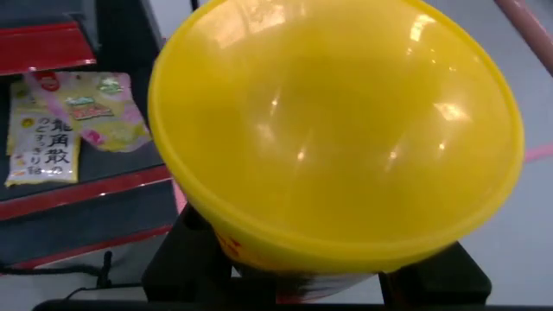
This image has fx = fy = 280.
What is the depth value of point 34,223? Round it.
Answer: Looks like 94 cm.
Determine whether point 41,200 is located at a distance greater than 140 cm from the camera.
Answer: No
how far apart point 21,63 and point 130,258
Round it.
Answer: It comes to 95 cm.
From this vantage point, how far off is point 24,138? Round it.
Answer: About 61 cm.
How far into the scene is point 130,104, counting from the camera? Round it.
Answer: Looks like 53 cm.
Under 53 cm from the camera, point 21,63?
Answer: Yes
